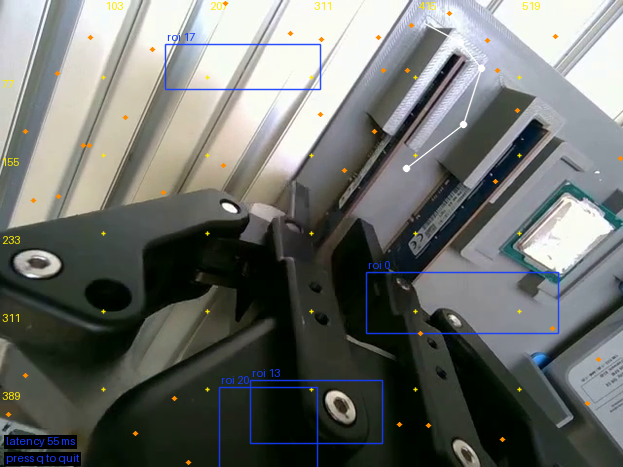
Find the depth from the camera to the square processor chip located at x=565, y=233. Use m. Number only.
0.159
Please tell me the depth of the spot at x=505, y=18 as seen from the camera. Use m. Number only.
0.135
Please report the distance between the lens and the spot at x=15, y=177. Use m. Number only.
0.157
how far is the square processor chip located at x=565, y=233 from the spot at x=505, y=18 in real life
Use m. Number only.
0.088
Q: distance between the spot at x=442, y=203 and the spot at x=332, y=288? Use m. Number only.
0.078
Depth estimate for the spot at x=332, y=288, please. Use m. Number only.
0.093
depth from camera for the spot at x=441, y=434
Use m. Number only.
0.066
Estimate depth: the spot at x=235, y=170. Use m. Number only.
0.158
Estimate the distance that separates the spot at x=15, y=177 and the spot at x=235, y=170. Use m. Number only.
0.091
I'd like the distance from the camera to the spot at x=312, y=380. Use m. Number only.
0.064
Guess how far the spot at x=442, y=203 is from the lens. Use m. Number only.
0.150
